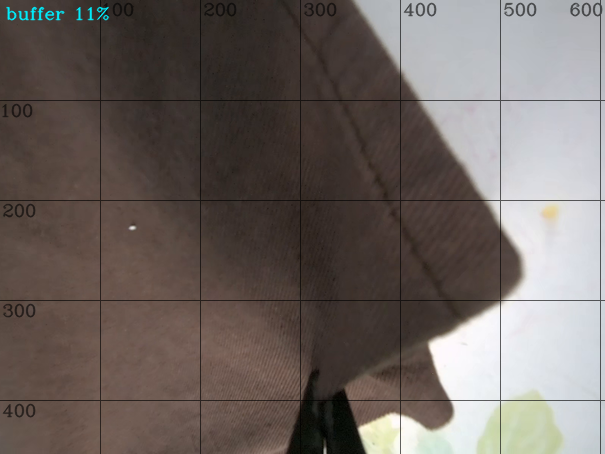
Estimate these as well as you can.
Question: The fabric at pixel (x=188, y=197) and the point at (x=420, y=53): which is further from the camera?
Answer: the fabric at pixel (x=188, y=197)

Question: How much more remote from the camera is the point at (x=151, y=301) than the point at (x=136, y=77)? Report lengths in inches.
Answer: 0.9 in

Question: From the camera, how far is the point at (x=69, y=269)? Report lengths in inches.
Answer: 4.2 in

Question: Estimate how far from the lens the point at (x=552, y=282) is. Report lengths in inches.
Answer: 3.1 in

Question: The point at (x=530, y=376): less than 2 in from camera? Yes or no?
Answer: no

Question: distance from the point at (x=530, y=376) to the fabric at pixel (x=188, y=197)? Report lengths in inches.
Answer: 5.7 in

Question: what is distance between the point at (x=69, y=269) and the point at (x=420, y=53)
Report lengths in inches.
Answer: 5.7 in

